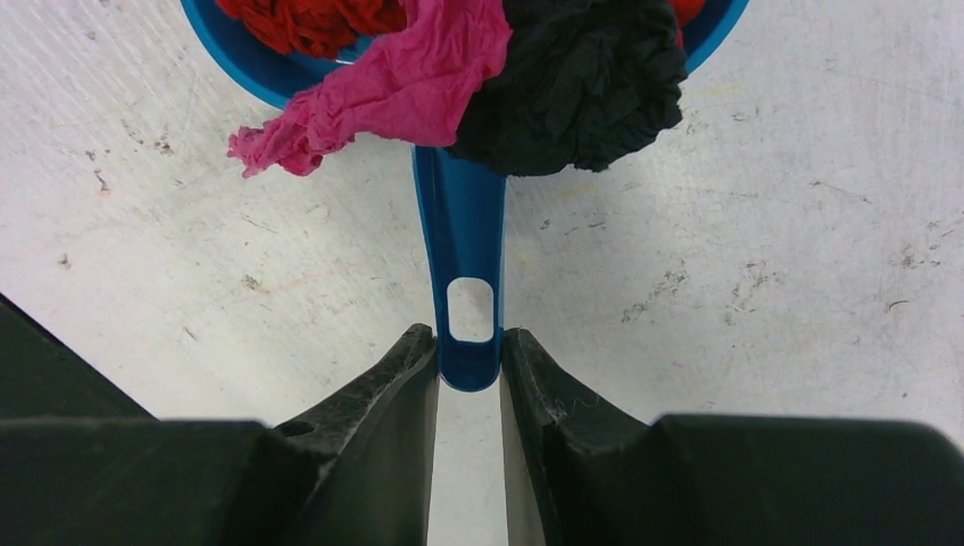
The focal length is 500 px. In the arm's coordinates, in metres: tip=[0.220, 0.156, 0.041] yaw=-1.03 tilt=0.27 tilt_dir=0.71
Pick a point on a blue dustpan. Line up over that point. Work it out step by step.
Blue dustpan: at (459, 188)
Where the gripper would land: (468, 332)
Gap right in the picture: about -0.002 m
Gap up in the picture: about 0.048 m
Picture right, in the arm's axes = (cos(yaw), sin(yaw)) = (cos(-1.03), sin(-1.03)) = (0.515, -0.857)
Picture up, in the arm's axes = (-sin(yaw), cos(yaw)) = (0.857, 0.515)
Move = gap right * picture right + gap up * picture up = -0.002 * (0.515, -0.857) + 0.048 * (0.857, 0.515) = (0.040, 0.026) m
Goal = tip + move = (0.220, 0.156) + (0.040, 0.026) = (0.260, 0.182) m
Distance to move = sqrt(0.040^2 + 0.026^2) = 0.048 m
Already lined up (within 0.02 m)? 0.048 >= 0.02, so no
